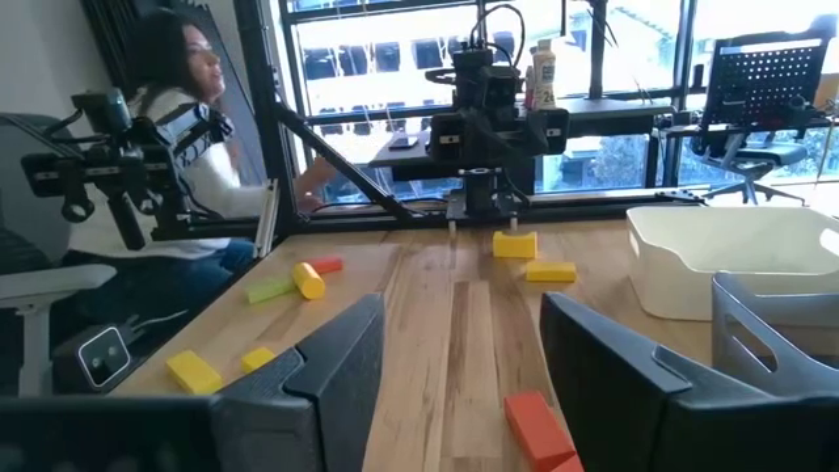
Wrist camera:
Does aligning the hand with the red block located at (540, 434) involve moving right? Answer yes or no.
yes
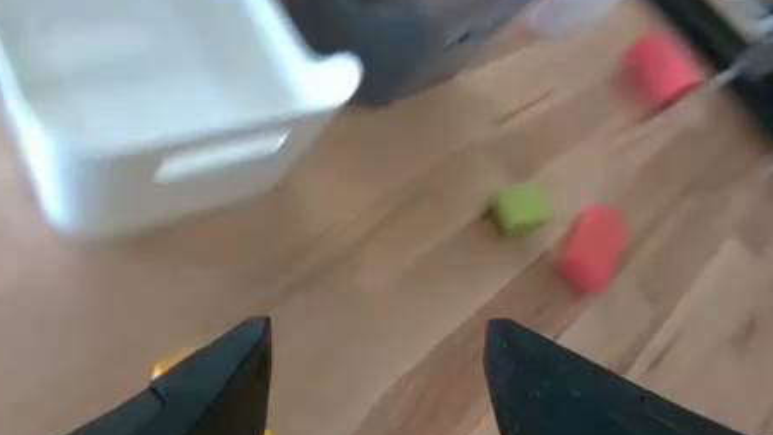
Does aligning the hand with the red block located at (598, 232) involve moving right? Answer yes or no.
yes
